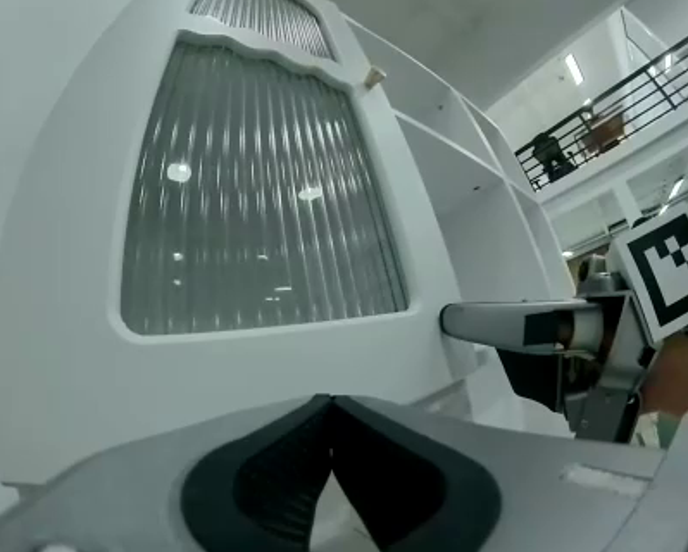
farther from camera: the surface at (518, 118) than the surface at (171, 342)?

yes

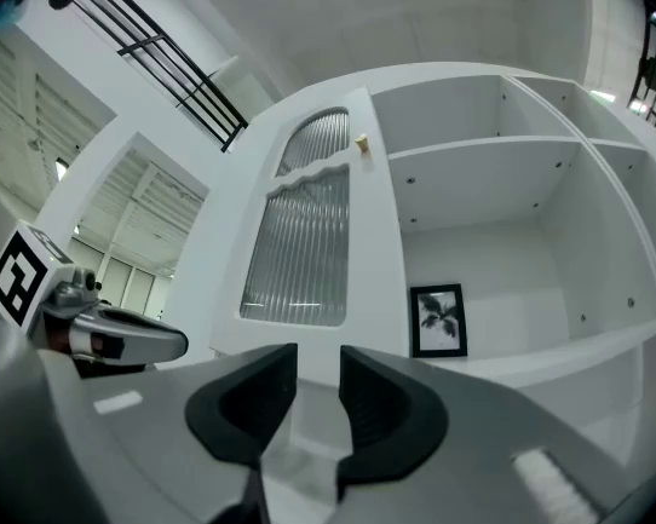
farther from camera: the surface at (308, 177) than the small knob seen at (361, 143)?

yes

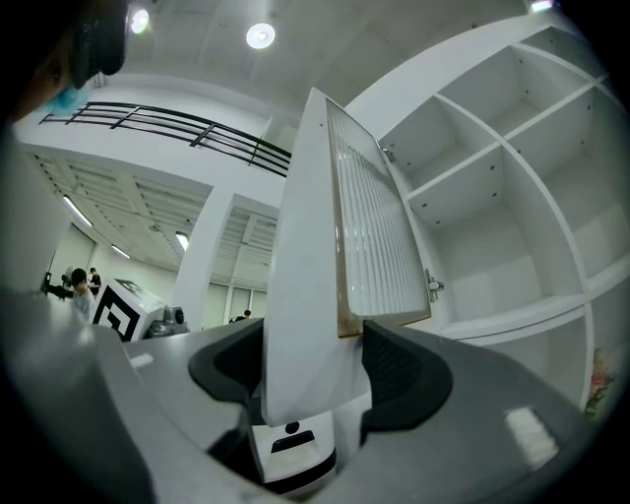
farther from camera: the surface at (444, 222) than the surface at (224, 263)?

no

